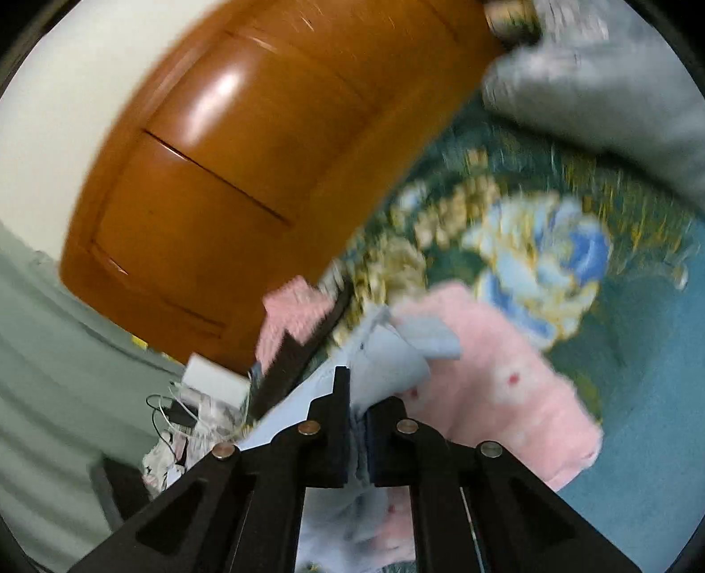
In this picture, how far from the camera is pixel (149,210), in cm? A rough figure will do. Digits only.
44
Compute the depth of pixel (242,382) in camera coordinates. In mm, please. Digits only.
595
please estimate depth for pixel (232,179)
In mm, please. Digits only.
473
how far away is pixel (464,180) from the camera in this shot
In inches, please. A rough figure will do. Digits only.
16
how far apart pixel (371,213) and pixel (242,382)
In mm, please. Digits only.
490
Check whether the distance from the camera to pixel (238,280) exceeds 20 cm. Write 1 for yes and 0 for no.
1
